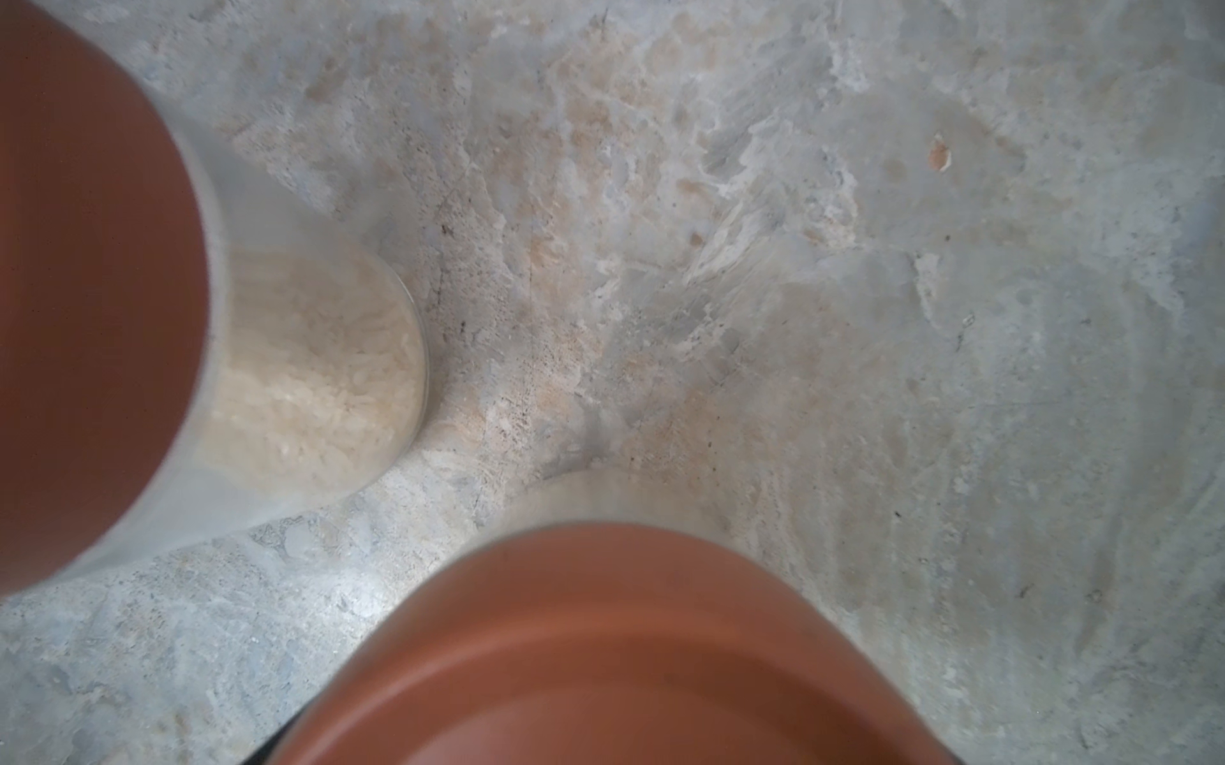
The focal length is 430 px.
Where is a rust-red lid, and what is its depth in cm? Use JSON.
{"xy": [104, 272], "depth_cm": 4.9}
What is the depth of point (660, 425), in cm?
15.2
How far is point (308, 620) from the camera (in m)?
0.155
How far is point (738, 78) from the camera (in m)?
0.153
